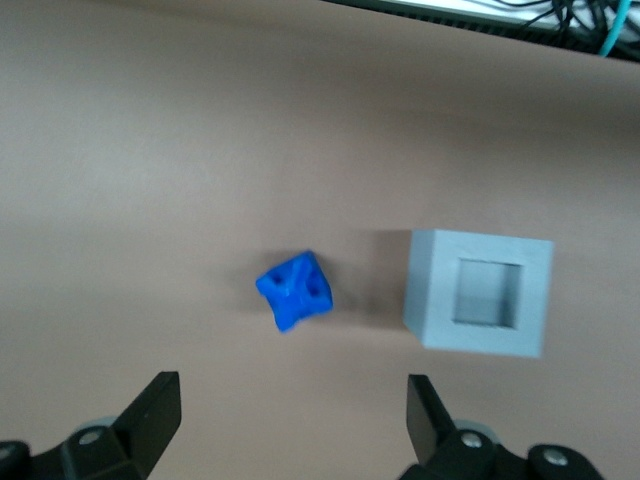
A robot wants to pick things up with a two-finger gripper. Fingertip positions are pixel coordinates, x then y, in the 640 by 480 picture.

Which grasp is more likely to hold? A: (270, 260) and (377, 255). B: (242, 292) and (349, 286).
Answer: B

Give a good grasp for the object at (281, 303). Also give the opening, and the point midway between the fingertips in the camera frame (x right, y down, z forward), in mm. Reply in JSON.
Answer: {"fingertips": [[260, 307], [335, 269]], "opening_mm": 67, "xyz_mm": [-21, 38, 309]}

